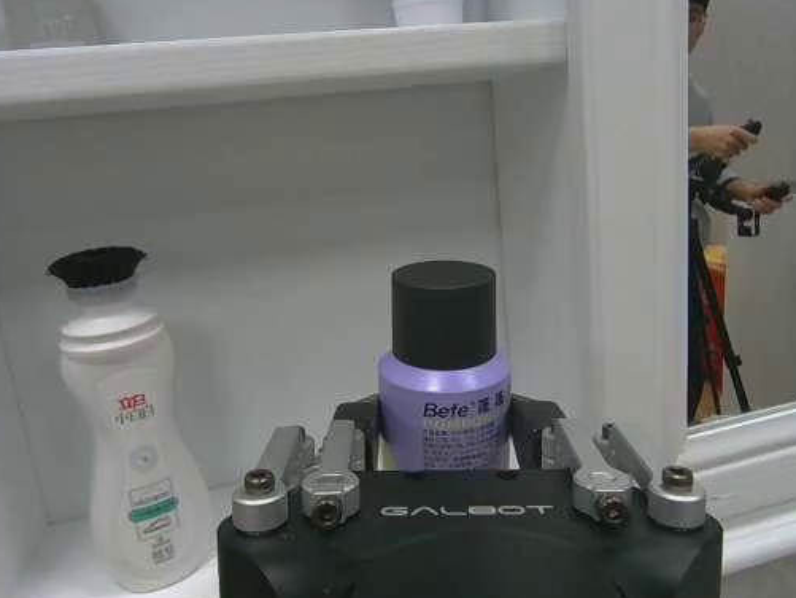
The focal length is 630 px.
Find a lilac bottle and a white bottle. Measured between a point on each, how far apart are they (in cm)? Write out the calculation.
Lilac bottle: at (442, 388), depth ≈ 17.6 cm
White bottle: at (123, 442), depth ≈ 25.4 cm
Difference across the image ≈ 13.2 cm
Depth difference = 25.4 - 17.6 = 7.8 cm
Distance = √(difference across the image² + depth difference²) = √(13.2² + 7.8²) = 15.3 cm
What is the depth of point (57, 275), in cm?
24.4
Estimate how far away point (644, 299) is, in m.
0.263
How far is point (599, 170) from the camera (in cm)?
24.7
